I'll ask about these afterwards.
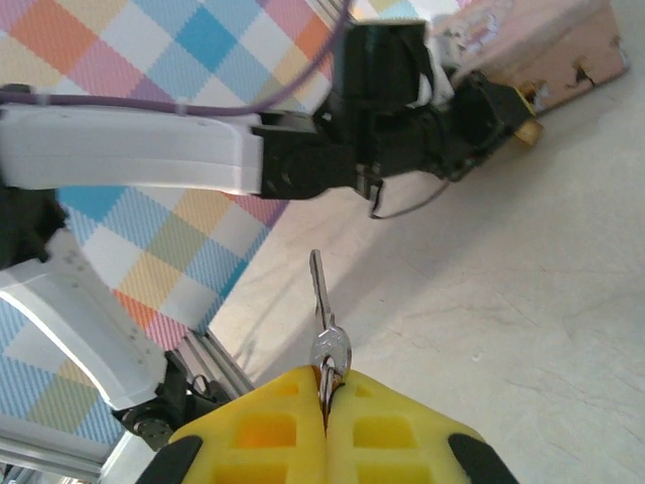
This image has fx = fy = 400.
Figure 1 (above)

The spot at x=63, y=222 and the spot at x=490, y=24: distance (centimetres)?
49.0 cm
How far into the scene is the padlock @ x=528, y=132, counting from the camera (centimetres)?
40.2 cm
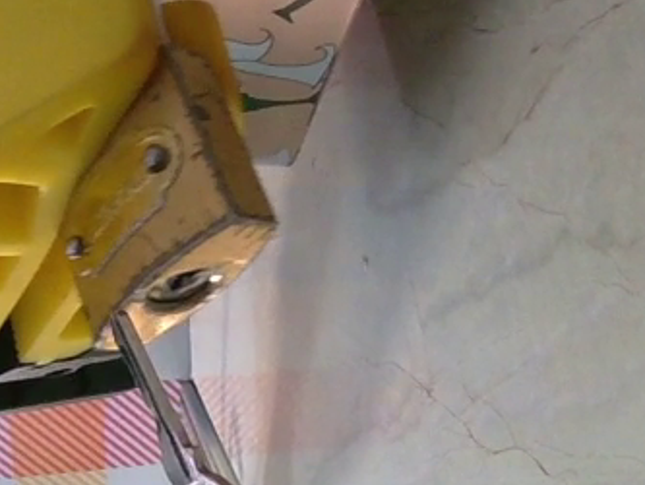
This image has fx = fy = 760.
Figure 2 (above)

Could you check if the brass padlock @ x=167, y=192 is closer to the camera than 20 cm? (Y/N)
Y
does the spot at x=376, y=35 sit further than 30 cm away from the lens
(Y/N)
N
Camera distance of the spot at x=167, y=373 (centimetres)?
69.8 cm
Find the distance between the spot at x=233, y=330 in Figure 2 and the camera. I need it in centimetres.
44.9 cm
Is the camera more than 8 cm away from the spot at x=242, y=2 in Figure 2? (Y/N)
Y
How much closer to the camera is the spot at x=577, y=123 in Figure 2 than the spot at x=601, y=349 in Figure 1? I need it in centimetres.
12.5 cm
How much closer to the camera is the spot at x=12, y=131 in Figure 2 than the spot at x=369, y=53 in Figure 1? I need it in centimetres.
20.4 cm
